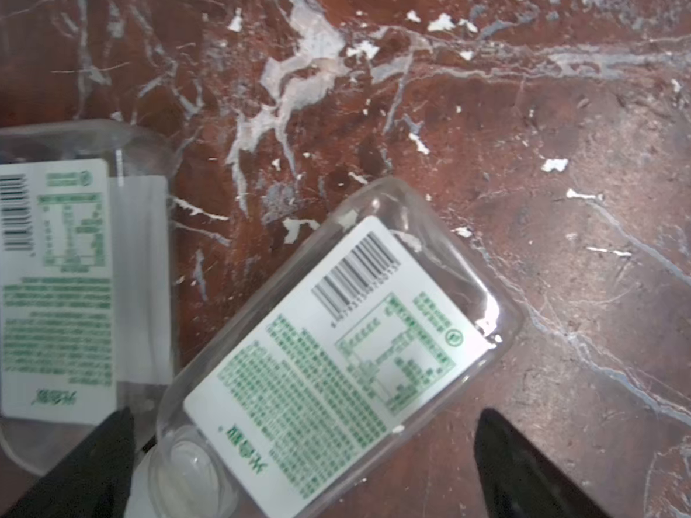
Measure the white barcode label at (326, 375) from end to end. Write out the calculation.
True size ≈ 9.2 cm
Edges: (227, 466), (432, 279)
Size in the image = √((432 − 227)² + (466 − 279)²) = 277 px
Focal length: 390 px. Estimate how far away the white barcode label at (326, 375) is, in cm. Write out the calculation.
Distance = focal length × true size / size in the image = 390 × 9.2 / 277 = 13.0 cm
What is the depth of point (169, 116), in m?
0.183
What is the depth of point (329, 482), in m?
0.130
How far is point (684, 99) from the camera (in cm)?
14.1
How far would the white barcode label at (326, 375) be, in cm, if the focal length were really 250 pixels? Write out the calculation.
Distance = focal length × true size / size in the image = 250 × 9.2 / 277 = 8.3 cm
